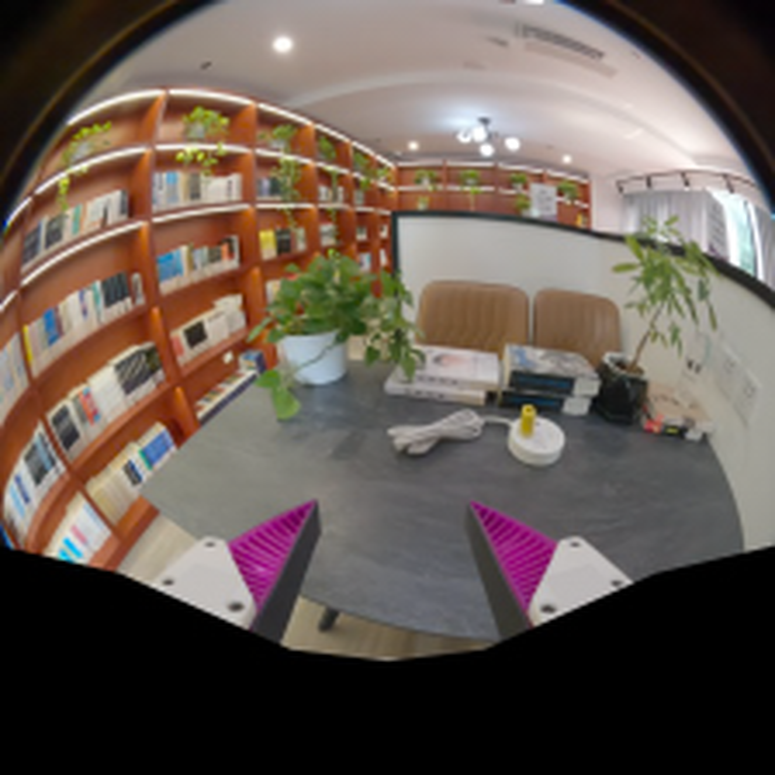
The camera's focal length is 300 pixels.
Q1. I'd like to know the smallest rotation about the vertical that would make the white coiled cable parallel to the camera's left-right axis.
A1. 18°

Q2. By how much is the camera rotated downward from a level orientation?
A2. 30°

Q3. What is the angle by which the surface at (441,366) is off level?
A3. 1°

